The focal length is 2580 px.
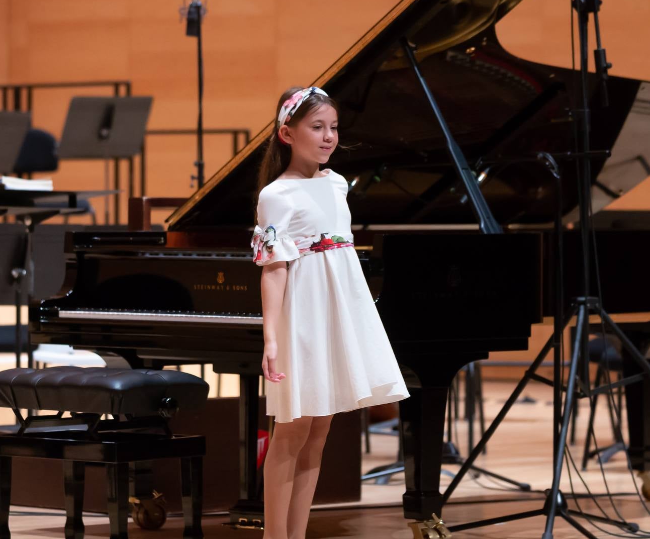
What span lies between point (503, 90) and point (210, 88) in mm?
13498

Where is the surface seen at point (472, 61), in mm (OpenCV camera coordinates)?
(466, -658, 8168)

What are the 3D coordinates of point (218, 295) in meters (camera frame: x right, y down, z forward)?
(-0.31, 0.08, 7.64)

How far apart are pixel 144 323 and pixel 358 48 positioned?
107 cm

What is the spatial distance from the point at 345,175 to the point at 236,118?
12948 mm

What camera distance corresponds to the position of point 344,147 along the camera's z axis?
744 centimetres

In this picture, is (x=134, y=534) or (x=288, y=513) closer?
(x=288, y=513)

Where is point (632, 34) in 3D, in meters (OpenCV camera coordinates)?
(2.36, -1.81, 19.85)

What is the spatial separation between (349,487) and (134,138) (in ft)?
25.6

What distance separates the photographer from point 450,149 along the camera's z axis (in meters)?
7.82

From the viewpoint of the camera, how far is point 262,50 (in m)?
21.6

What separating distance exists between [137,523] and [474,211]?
4.90ft

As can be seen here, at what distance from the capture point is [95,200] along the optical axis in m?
22.1

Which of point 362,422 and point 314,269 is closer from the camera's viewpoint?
point 314,269

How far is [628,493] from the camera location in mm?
9883

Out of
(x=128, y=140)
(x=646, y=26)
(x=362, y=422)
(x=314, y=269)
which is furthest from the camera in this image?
(x=646, y=26)

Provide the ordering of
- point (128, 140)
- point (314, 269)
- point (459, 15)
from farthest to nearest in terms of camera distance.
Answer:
point (128, 140) > point (459, 15) > point (314, 269)

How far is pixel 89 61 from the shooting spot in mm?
22593

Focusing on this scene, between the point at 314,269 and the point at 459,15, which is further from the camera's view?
the point at 459,15

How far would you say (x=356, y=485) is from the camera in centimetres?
910

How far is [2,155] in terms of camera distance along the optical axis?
1665 centimetres

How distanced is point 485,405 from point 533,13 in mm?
4564

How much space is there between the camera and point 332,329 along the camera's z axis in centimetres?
637
